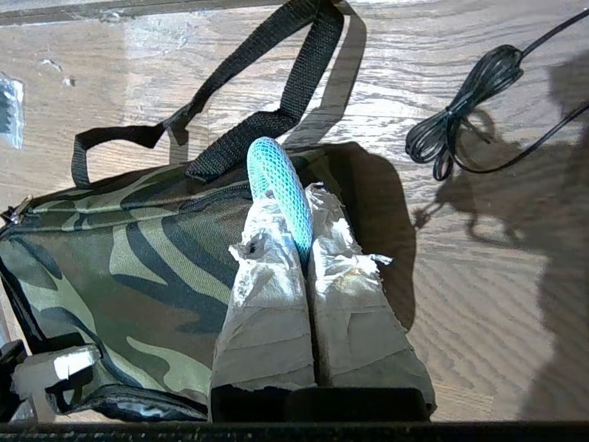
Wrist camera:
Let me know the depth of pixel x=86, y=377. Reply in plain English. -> Somewhere near 0.373 metres.
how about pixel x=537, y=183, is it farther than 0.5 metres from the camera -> No
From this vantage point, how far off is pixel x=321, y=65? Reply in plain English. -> 0.357 metres.
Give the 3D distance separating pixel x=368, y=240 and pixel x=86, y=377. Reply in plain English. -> Around 0.318 metres, point to point.
